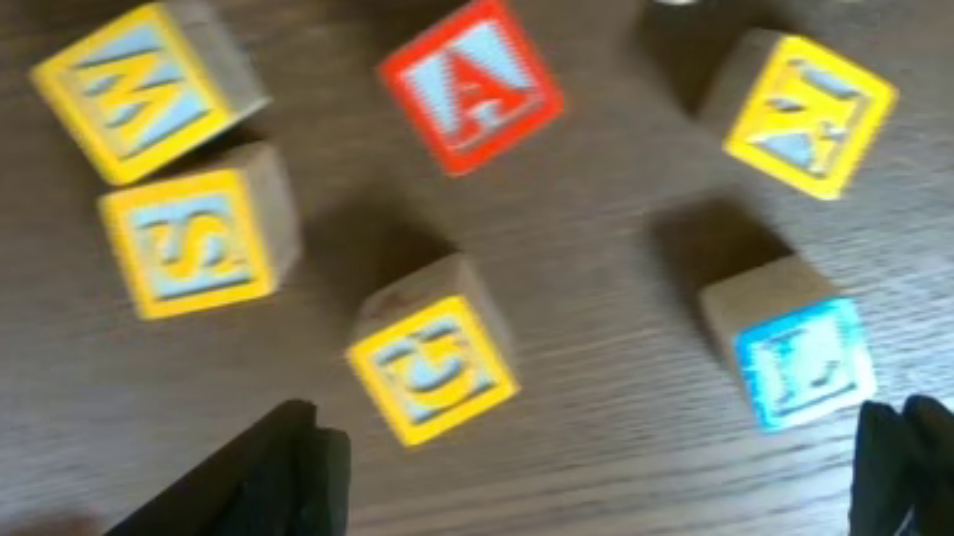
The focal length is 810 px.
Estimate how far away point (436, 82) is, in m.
0.175
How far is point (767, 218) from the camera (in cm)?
22.1
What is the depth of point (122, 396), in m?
0.217
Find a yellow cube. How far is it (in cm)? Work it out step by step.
Position in the image: (797, 109)
Edges: (723, 74), (869, 147)
Apparent span = √((869 - 723)² + (147 - 74)²) = 163 px
True span ≈ 3.8 cm
Distance = focal length × true span / apparent span = 810 × 3.8 / 163 = 18.9 cm
